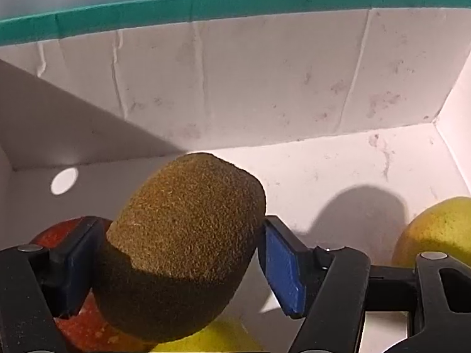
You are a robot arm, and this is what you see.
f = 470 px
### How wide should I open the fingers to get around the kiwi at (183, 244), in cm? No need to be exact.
4 cm

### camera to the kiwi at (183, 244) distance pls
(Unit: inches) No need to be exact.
Somewhere near 5 in.

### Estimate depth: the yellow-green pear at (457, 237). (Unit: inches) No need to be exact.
The depth is 7 in.

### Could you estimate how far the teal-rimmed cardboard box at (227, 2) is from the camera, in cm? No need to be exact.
Approximately 21 cm.

